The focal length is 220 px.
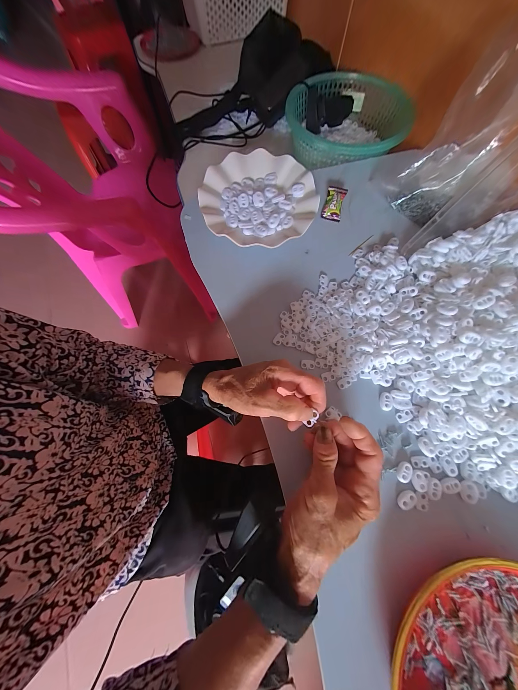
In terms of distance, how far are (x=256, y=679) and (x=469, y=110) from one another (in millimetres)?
647

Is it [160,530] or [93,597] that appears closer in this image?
[93,597]

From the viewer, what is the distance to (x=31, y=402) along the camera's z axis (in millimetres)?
208

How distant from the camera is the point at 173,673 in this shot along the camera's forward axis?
0.18m

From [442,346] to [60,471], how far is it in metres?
0.43

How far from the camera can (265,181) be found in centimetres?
36.8

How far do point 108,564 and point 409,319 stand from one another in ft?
1.64

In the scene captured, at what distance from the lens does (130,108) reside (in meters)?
0.77

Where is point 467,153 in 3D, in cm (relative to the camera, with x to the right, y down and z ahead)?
(28.6, -26.3, 30.0)

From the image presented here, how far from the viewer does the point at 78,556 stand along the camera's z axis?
0.20 metres

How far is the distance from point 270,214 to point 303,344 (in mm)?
210

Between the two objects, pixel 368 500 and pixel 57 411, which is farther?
pixel 57 411

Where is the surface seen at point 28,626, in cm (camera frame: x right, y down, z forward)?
(-20.4, 24.9, 19.4)

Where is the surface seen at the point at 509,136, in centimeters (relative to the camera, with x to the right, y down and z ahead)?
(31.7, -26.4, 27.7)

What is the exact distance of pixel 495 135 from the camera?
282mm

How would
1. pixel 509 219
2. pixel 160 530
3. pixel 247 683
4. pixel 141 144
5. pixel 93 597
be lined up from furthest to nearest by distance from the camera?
pixel 141 144 > pixel 160 530 > pixel 509 219 > pixel 93 597 > pixel 247 683

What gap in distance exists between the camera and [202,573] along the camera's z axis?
0.51m

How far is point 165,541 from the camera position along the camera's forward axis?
0.34 metres

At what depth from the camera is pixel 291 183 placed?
14.50 inches

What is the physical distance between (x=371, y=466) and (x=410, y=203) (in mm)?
407

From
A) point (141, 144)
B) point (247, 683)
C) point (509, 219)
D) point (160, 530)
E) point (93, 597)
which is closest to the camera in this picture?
point (247, 683)

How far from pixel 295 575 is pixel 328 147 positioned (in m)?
0.60
